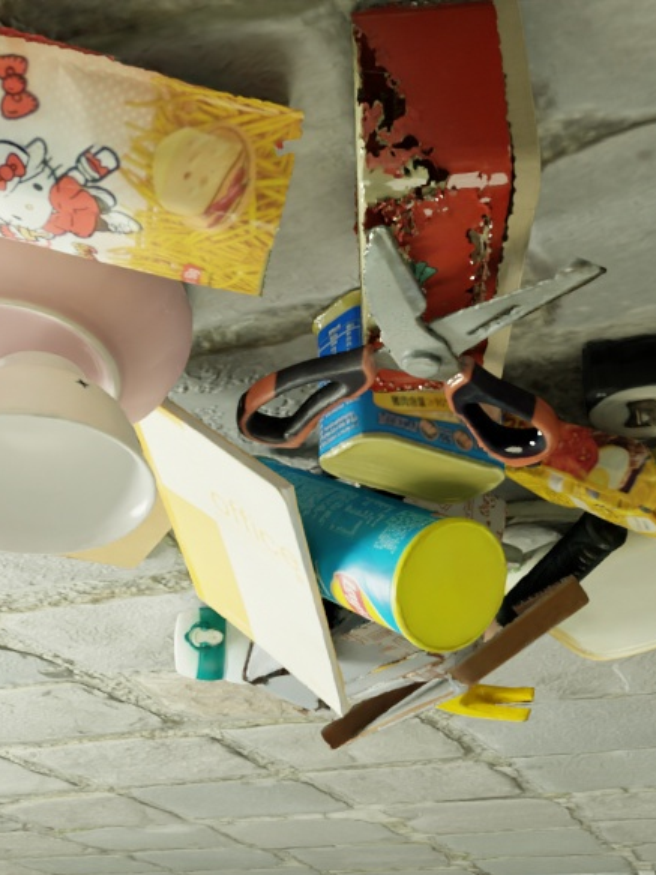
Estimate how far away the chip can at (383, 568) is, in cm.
79.2
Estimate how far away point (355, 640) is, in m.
1.115
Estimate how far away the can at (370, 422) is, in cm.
71.3
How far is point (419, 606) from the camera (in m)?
0.839
